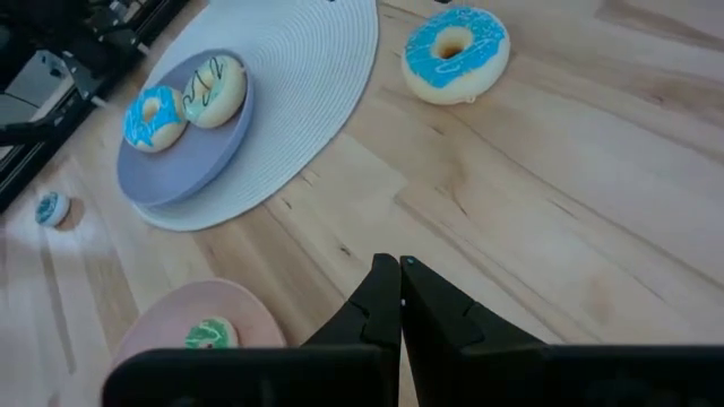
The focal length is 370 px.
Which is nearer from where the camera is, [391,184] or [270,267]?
[391,184]

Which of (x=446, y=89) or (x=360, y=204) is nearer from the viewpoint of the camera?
(x=446, y=89)

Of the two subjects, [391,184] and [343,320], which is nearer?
[343,320]

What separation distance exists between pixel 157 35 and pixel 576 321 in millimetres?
669

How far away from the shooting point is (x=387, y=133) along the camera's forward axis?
0.308 metres

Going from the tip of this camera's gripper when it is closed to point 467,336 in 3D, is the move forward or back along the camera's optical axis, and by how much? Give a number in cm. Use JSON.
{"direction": "back", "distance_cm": 4.8}

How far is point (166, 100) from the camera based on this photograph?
414 millimetres

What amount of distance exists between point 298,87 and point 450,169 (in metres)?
0.194

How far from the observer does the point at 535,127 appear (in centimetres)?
25.5

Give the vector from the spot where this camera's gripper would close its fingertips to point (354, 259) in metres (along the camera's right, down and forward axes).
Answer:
(-0.017, 0.021, 0.168)

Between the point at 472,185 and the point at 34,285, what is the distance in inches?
21.35

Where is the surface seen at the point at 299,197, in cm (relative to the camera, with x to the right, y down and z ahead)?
(-5.6, -0.8, 32.4)

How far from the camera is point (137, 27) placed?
0.579 meters

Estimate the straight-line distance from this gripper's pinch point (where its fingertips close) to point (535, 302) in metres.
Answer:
0.144

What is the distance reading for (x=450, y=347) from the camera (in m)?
0.061

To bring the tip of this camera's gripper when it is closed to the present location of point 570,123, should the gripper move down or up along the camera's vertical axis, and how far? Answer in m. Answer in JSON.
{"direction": "up", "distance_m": 0.074}

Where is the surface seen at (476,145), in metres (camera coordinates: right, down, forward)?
(0.083, -0.045, 0.269)

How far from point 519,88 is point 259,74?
28.2 cm

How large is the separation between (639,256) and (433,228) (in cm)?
11.9

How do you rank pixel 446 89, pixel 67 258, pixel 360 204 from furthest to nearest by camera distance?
pixel 67 258 → pixel 360 204 → pixel 446 89

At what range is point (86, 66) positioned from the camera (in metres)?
0.558

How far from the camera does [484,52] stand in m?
0.262

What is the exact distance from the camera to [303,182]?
328mm

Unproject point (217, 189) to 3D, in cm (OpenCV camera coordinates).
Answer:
(-14.7, -1.8, 37.1)

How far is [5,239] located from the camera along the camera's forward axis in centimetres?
54.3

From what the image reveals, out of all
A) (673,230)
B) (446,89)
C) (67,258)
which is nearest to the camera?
(673,230)

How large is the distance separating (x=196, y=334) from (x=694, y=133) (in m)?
0.361
